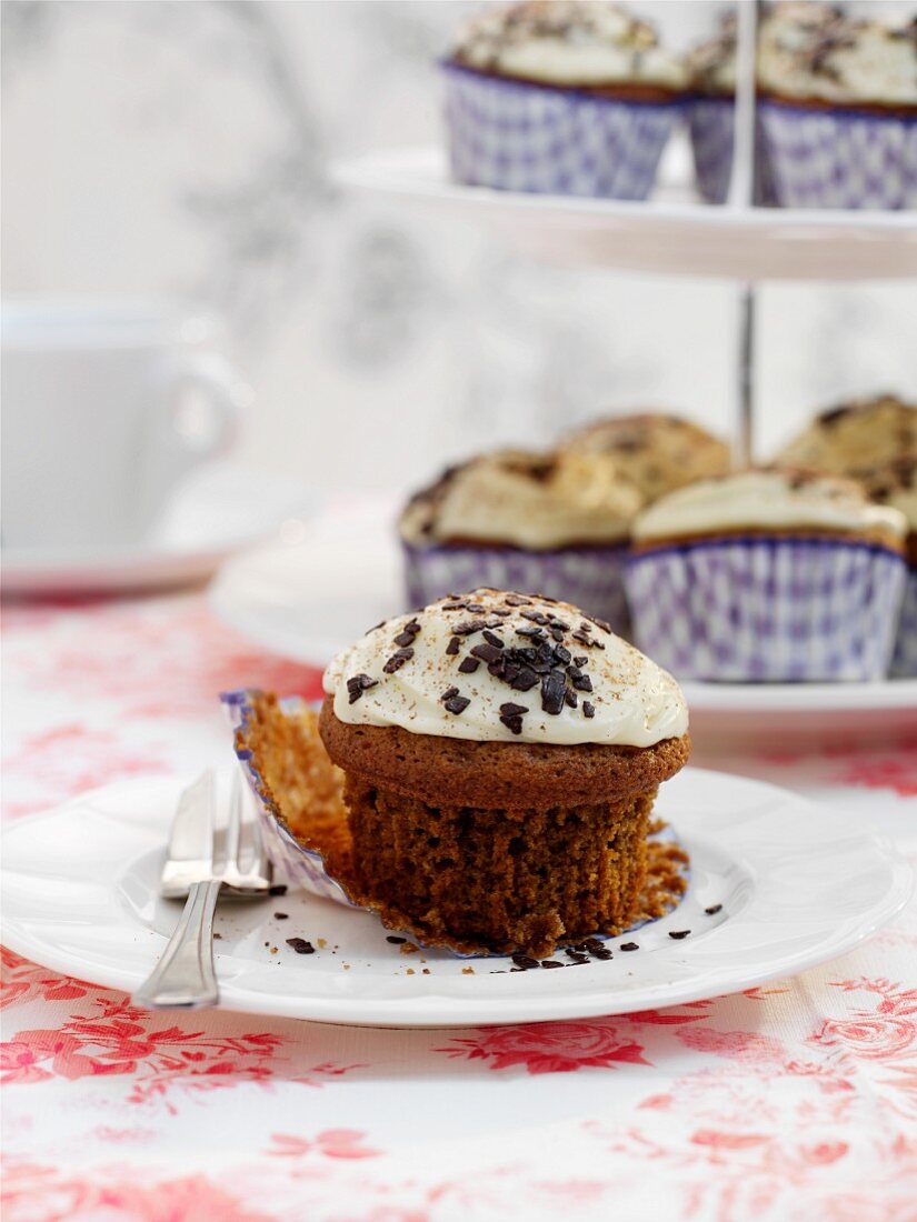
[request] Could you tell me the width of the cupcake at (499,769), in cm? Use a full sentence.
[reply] A gripper closing on the cupcake at (499,769) needs an opening of about 7.2 centimeters.
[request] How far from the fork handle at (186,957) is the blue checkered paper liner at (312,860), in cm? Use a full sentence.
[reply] distance from the blue checkered paper liner at (312,860) to the fork handle at (186,957) is roughly 5.5 centimeters
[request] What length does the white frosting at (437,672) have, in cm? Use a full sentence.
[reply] The actual length of the white frosting at (437,672) is close to 7.1 centimeters.
